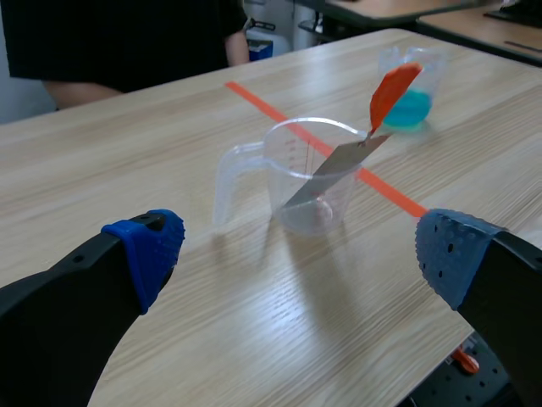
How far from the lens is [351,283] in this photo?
0.29 metres

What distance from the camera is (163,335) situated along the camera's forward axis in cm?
25.5

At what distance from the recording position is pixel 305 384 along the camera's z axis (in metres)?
0.23

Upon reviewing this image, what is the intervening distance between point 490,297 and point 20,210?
0.43m

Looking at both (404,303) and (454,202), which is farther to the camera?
(454,202)

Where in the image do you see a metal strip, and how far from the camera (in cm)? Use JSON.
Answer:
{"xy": [334, 165], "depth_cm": 26.6}

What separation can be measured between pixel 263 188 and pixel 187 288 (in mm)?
148

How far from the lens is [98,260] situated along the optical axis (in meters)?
0.08

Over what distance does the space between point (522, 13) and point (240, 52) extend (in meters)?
0.78

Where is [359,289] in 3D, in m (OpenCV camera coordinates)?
(0.073, 0.068, 0.285)

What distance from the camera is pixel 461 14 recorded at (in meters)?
0.93

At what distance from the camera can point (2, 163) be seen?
0.42m

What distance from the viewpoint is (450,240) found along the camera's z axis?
0.311ft

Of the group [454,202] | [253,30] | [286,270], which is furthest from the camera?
[253,30]

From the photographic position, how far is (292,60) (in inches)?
27.05

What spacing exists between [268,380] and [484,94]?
59.0 centimetres

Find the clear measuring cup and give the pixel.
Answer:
[309, 174]

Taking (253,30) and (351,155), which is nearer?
(351,155)

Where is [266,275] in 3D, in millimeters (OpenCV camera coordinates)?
(-7, 58, 294)
